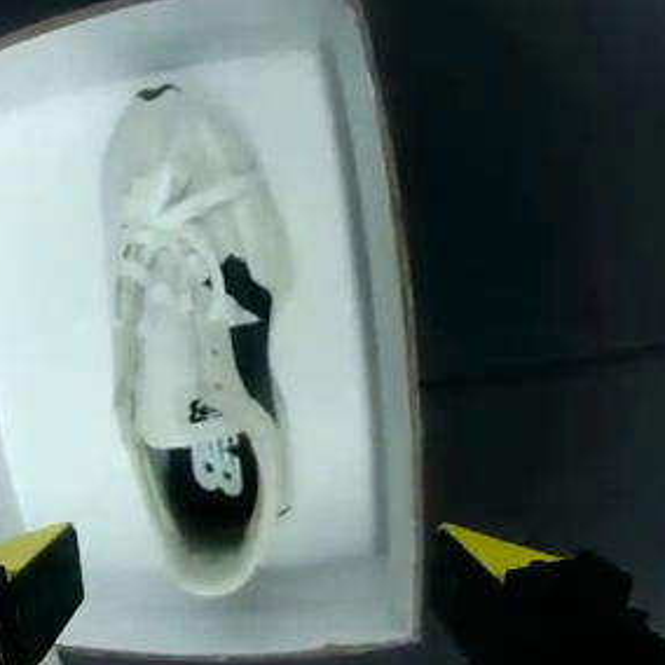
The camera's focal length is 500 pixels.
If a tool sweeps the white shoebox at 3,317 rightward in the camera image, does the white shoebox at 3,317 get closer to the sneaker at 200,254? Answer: yes
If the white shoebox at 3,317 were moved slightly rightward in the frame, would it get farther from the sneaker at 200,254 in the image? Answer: no
